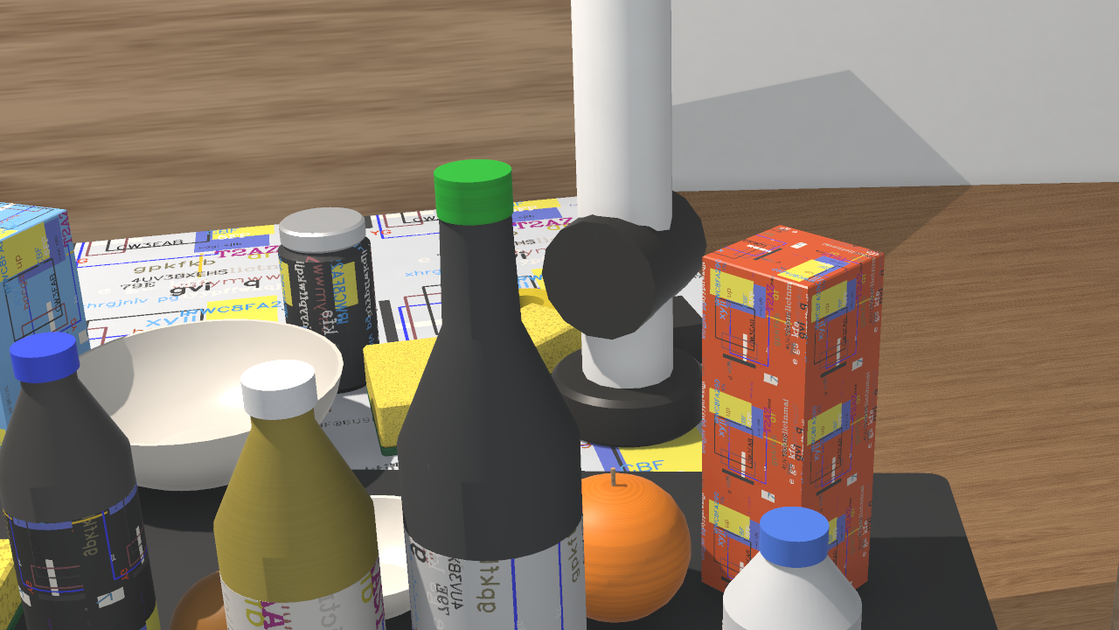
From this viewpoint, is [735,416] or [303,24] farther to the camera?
[303,24]

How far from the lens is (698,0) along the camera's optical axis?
421.8 centimetres

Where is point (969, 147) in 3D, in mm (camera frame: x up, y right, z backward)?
(490, 1201, -4354)

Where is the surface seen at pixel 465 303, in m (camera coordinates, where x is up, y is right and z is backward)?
(0.005, -0.036, -0.578)

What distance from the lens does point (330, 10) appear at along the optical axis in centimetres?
138.7

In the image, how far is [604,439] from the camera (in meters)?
1.00

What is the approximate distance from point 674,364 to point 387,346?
0.21m

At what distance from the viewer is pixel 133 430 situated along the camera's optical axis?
1.03 meters

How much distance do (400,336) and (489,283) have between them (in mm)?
622

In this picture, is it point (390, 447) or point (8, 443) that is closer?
point (8, 443)

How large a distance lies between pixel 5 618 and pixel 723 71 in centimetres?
367.0

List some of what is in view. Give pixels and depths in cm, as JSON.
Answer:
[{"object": "bowl", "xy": [196, 392], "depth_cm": 106.2}, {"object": "jar", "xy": [330, 283], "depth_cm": 105.5}]

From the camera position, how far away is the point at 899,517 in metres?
0.90

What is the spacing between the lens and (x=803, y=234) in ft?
2.61

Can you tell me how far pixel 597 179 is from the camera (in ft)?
3.13

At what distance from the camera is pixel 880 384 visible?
3.17 metres

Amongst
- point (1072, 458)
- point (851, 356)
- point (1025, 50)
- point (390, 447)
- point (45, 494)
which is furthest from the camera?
point (1025, 50)

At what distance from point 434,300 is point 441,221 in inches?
27.02
